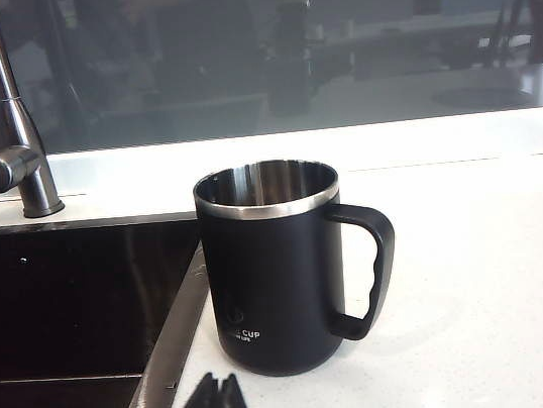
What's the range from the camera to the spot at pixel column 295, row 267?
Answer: Roughly 24.0 cm.
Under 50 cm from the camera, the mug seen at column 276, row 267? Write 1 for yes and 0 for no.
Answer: 1
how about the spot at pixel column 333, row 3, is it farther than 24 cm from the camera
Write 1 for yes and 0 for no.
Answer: 1
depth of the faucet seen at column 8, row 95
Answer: About 53.5 cm from the camera.
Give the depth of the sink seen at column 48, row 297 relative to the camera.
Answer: Approximately 52.4 cm.
